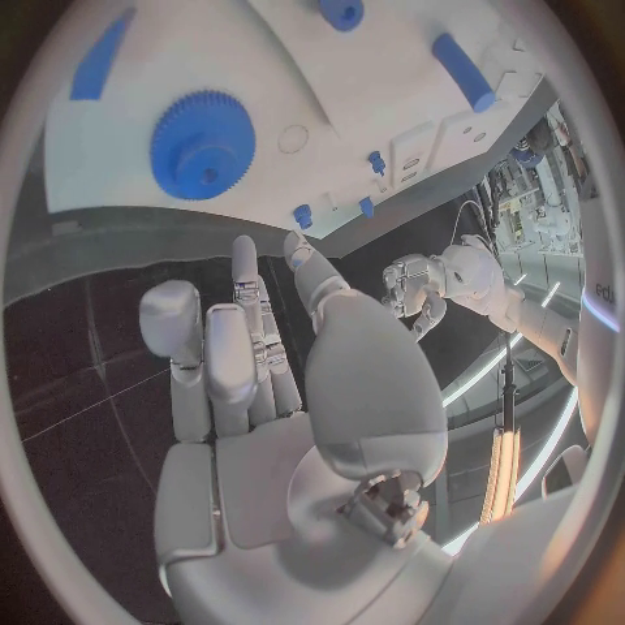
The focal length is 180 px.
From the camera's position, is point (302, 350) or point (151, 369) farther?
point (302, 350)

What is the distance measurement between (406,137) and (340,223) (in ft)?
0.670

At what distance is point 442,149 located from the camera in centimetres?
14.8

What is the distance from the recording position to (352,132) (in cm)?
11.6

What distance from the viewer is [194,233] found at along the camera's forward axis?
0.160m

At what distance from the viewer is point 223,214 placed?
0.150 metres

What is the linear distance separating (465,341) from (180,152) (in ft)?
5.443

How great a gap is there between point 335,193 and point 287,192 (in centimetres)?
7.5

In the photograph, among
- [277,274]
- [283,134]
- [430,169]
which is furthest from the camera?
[277,274]

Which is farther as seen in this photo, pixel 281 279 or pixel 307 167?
pixel 281 279

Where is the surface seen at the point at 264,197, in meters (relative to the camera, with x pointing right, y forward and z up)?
(-0.042, 0.158, 0.092)

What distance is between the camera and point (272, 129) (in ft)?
0.297

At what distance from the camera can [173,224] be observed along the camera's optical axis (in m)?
0.129

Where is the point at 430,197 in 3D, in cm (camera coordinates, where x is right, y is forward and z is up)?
(33.3, 36.9, 24.9)

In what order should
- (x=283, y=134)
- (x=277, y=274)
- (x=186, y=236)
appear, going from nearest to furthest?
(x=283, y=134), (x=186, y=236), (x=277, y=274)

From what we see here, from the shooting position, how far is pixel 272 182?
0.473 ft

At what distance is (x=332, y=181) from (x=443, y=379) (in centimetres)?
147.5

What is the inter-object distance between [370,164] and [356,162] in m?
0.026

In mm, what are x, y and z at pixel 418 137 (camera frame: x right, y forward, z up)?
(116, 126, 146)

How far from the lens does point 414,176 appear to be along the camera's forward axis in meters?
0.209

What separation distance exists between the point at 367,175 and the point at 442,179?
0.231 m

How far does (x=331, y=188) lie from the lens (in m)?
0.194

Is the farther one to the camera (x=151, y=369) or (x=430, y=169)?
(x=151, y=369)
